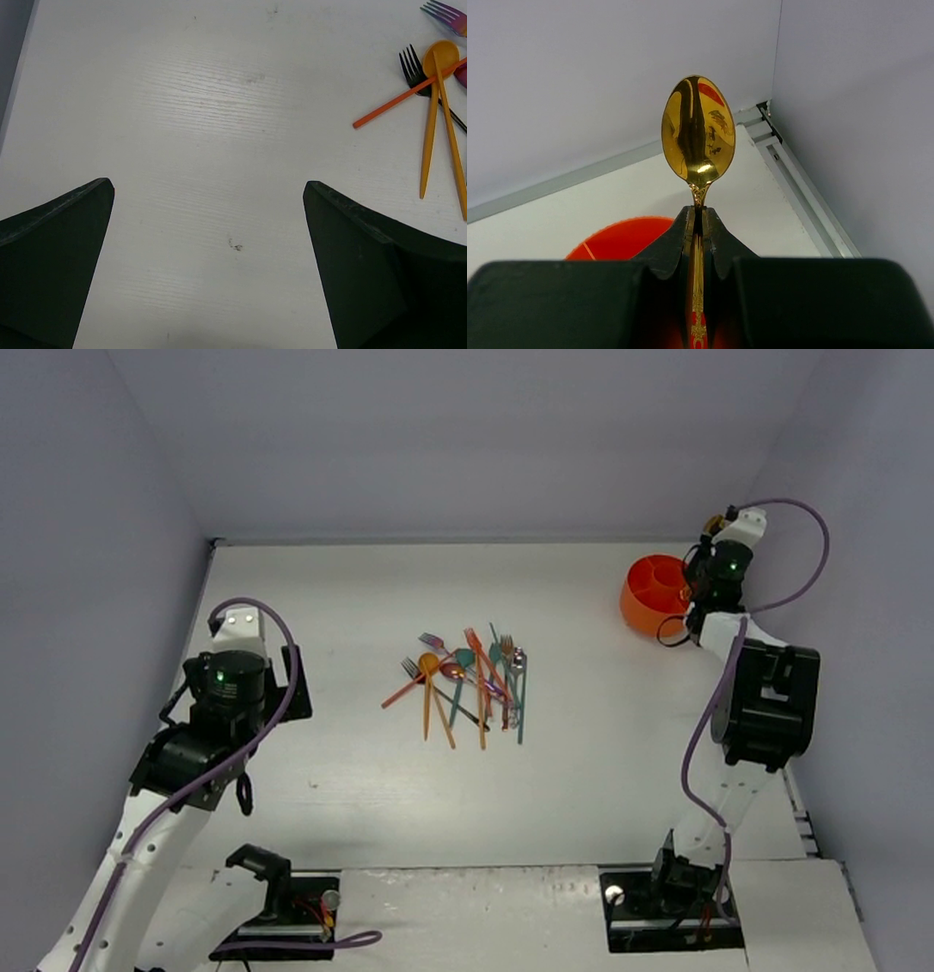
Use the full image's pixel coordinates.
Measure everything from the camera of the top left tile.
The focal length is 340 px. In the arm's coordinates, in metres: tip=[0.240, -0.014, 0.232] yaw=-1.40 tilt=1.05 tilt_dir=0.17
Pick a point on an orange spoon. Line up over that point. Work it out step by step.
Orange spoon: pixel (431, 126)
Going straight down, the gripper lands at: (217, 198)
Error right in the image ≈ 0.233 m
Error up in the image ≈ 0.078 m
Image right, in the arm's axes = (cos(yaw), sin(yaw)) = (cos(-1.40), sin(-1.40)) = (0.170, -0.985)
Image up, in the arm's axes = (-sin(yaw), cos(yaw)) = (0.985, 0.170)
Move = error right × image right + error up × image up = 0.233 × (0.170, -0.985) + 0.078 × (0.985, 0.170) = (0.116, -0.216) m
Target = tip + move = (0.240, -0.014) + (0.116, -0.216) = (0.356, -0.230) m
Length of the move = √(0.116² + (-0.216)²) = 0.245 m
Already lined up (within 0.02 m)? 0.245 ≥ 0.02, so no
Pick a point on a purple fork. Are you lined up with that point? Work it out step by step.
Purple fork: pixel (455, 20)
Going straight down, the gripper lands at: (217, 198)
Error right in the image ≈ 0.266 m
Error up in the image ≈ 0.196 m
Image right, in the arm's axes = (cos(yaw), sin(yaw)) = (cos(-1.40), sin(-1.40)) = (0.170, -0.985)
Image up, in the arm's axes = (-sin(yaw), cos(yaw)) = (0.985, 0.170)
Move = error right × image right + error up × image up = 0.266 × (0.170, -0.985) + 0.196 × (0.985, 0.170) = (0.238, -0.229) m
Target = tip + move = (0.240, -0.014) + (0.238, -0.229) = (0.478, -0.243) m
Length of the move = √(0.238² + (-0.229)²) = 0.330 m
Lined up (within 0.02 m)? 0.330 ≥ 0.02, so no
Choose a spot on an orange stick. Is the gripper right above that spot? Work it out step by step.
Orange stick: pixel (412, 92)
Going straight down, the gripper lands at: (217, 198)
Error right in the image ≈ 0.213 m
Error up in the image ≈ 0.115 m
Image right, in the arm's axes = (cos(yaw), sin(yaw)) = (cos(-1.40), sin(-1.40)) = (0.170, -0.985)
Image up, in the arm's axes = (-sin(yaw), cos(yaw)) = (0.985, 0.170)
Move = error right × image right + error up × image up = 0.213 × (0.170, -0.985) + 0.115 × (0.985, 0.170) = (0.149, -0.190) m
Target = tip + move = (0.240, -0.014) + (0.149, -0.190) = (0.389, -0.204) m
Length of the move = √(0.149² + (-0.190)²) = 0.241 m
Lined up (within 0.02 m)? 0.241 ≥ 0.02, so no
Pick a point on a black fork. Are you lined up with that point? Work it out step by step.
Black fork: pixel (413, 68)
Going straight down, the gripper lands at: (217, 198)
Error right in the image ≈ 0.219 m
Error up in the image ≈ 0.144 m
Image right, in the arm's axes = (cos(yaw), sin(yaw)) = (cos(-1.40), sin(-1.40)) = (0.170, -0.985)
Image up, in the arm's axes = (-sin(yaw), cos(yaw)) = (0.985, 0.170)
Move = error right × image right + error up × image up = 0.219 × (0.170, -0.985) + 0.144 × (0.985, 0.170) = (0.179, -0.191) m
Target = tip + move = (0.240, -0.014) + (0.179, -0.191) = (0.419, -0.205) m
Length of the move = √(0.179² + (-0.191)²) = 0.262 m
Lined up (within 0.02 m)? 0.262 ≥ 0.02, so no
